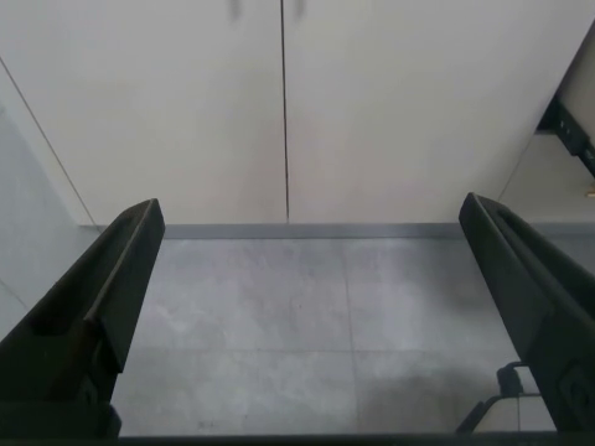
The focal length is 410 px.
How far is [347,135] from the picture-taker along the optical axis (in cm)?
69.6

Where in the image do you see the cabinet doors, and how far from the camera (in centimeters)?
(285,100), 64.0 centimeters

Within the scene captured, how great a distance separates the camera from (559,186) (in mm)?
795

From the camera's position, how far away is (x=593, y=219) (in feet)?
2.846

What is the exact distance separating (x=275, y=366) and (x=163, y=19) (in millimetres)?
632

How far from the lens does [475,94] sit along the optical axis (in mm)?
638

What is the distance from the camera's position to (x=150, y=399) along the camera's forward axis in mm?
751

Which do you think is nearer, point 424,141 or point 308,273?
point 424,141

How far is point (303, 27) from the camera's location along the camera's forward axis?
21.71 inches

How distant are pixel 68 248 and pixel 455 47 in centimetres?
80.4

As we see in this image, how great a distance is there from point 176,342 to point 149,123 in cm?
44.4

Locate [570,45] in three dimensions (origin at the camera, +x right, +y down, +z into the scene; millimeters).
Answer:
(389, -253, 581)

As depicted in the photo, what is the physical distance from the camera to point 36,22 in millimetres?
536

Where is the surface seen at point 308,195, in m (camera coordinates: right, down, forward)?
(0.021, -0.056, 0.806)

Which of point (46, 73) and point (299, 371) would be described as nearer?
point (46, 73)

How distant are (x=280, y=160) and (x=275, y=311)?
1.108 ft

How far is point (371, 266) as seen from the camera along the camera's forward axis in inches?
37.38

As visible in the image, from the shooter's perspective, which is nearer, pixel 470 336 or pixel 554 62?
pixel 554 62
